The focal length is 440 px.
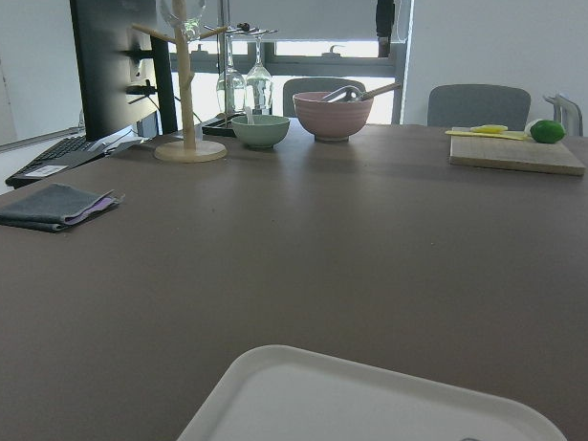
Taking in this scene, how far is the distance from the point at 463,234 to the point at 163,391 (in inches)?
16.19

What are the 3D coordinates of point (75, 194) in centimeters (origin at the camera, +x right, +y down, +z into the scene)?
(-32.5, -3.8, 66.1)

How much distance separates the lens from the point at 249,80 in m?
1.206

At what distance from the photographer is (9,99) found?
2.097 meters

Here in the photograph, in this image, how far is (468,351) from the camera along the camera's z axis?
0.357 meters

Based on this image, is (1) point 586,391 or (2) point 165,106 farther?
(2) point 165,106

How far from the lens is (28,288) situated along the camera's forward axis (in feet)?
1.440

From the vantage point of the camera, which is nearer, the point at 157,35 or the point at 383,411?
the point at 383,411

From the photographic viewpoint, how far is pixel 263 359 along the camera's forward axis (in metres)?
0.334

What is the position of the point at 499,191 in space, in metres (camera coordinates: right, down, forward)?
(0.337, -0.047, 0.729)

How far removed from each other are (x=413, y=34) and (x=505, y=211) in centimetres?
178.4

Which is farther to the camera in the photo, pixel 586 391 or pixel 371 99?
pixel 371 99

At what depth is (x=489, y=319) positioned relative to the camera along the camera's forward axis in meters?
0.397

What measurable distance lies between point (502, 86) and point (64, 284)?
210.9cm

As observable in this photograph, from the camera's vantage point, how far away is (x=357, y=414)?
11.54 inches

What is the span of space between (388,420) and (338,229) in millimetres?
317

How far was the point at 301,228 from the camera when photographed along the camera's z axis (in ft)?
1.910

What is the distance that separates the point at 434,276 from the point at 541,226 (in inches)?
9.05

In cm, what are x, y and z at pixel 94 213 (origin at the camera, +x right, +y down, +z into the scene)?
(-28.0, -0.9, 62.4)

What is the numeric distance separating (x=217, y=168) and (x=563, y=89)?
1.896m

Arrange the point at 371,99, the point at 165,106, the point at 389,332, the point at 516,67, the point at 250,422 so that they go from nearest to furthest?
the point at 250,422 < the point at 389,332 < the point at 371,99 < the point at 165,106 < the point at 516,67

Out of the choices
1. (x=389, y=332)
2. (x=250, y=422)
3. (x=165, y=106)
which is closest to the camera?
(x=250, y=422)

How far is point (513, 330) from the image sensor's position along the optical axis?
15.07 inches
